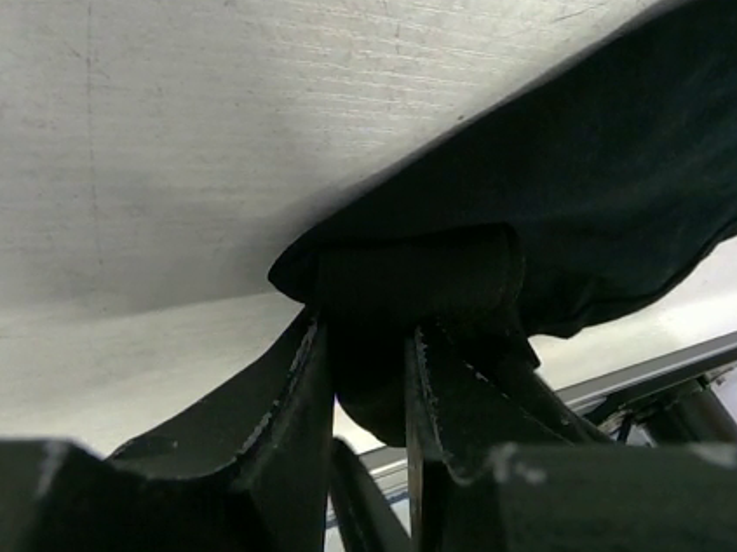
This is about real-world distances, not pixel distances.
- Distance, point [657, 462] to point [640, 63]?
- 12.1 centimeters.
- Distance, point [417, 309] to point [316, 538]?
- 5.4 centimeters.
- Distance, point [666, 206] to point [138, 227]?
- 14.3 centimeters.
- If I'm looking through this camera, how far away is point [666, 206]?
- 18.9 centimeters.
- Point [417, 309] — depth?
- 14.2 centimeters.
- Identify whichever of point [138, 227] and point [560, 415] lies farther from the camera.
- Point [560, 415].
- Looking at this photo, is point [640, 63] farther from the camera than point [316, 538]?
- Yes.
